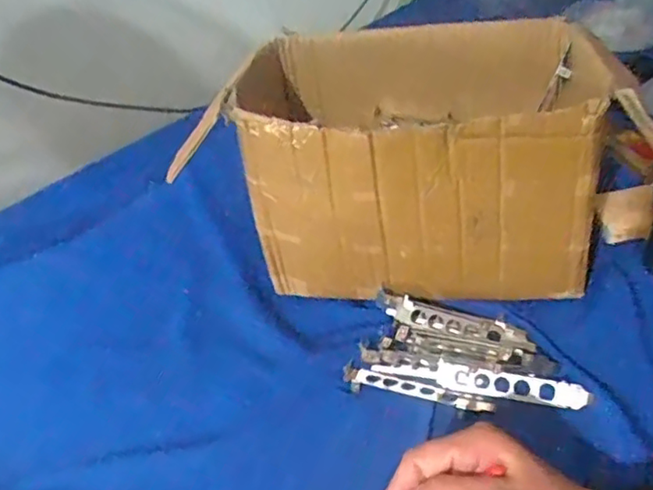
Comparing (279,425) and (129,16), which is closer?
(279,425)

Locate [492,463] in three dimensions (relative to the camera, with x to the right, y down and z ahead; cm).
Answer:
(9.5, 12.4, 34.2)

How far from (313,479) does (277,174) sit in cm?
23.2

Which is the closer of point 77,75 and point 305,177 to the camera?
point 305,177

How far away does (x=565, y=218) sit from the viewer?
0.47 m

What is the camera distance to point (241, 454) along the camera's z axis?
0.48 meters

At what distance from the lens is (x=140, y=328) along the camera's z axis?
604 millimetres

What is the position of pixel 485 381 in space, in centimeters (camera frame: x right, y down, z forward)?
(12.7, 10.9, 47.6)

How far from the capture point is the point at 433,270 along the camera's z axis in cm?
52.2

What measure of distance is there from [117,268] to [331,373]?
0.30m

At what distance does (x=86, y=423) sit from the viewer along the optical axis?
1.723ft

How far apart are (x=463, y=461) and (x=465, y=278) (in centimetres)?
20.2

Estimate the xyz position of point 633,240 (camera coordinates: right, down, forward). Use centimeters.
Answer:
(29.6, -0.4, 56.3)

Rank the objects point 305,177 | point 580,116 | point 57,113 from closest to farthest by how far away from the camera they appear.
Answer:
point 580,116 < point 305,177 < point 57,113

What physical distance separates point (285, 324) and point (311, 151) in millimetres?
183

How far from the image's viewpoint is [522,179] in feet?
1.49

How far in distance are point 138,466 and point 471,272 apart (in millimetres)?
306

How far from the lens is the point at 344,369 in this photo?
505 mm

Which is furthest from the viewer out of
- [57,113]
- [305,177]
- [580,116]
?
[57,113]

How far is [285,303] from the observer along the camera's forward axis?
0.59 metres

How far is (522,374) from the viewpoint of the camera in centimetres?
47.2

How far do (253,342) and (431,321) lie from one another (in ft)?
0.53
